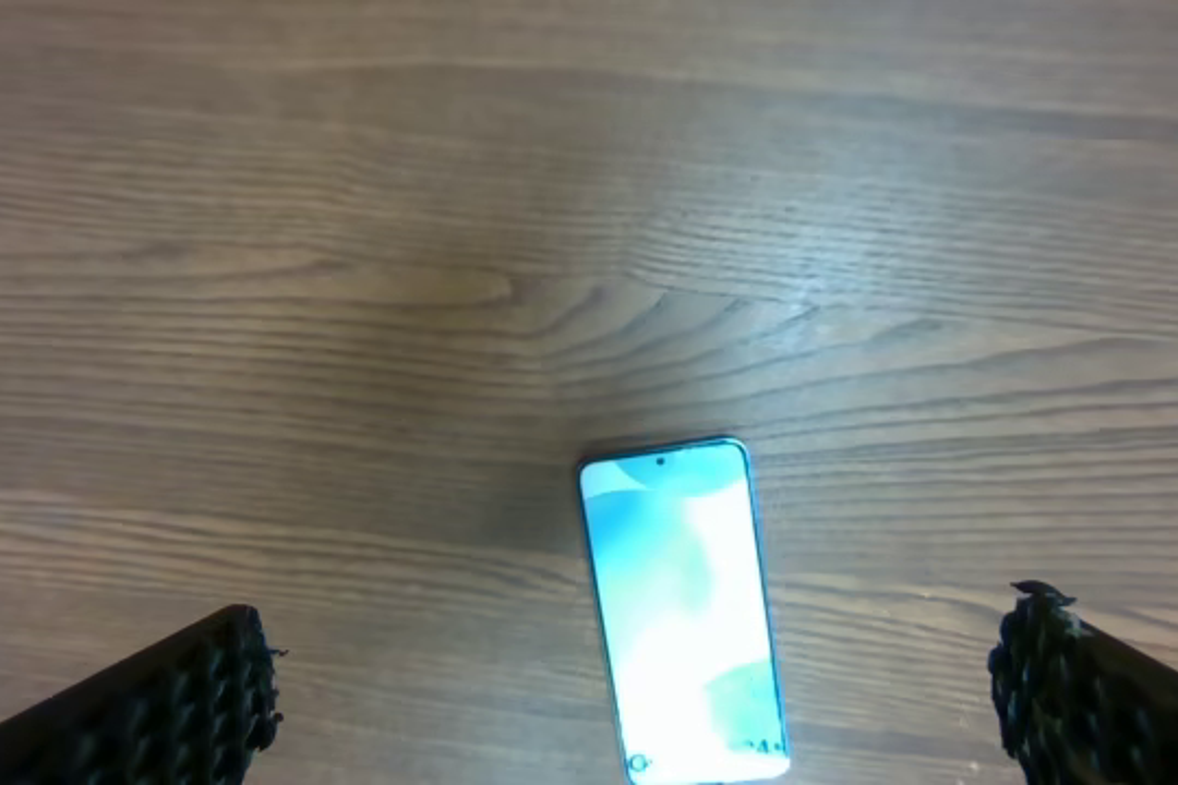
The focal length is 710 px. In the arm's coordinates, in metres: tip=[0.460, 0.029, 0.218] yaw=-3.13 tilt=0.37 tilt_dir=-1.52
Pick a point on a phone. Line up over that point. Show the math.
Phone: at (666, 493)
Where the gripper would land: (617, 428)
Gap right in the picture ≈ 0.022 m
Gap up in the picture ≈ -0.027 m
Picture right, in the arm's axes = (cos(yaw), sin(yaw)) = (cos(-3.13), sin(-3.13)) = (-1.000, -0.012)
Picture up, in the arm's axes = (-sin(yaw), cos(yaw)) = (0.012, -1.000)
Move = gap right · picture right + gap up · picture up = 0.022 · (-1.000, -0.012) + (-0.027) · (0.012, -1.000) = (-0.022, 0.027) m
Target = tip + move = (0.460, 0.029) + (-0.022, 0.027) = (0.438, 0.056) m
Distance to move = √((-0.022)² + 0.027²) = 0.035 m
Already lined up (within 0.02 m)? 0.035 ≥ 0.02, so no
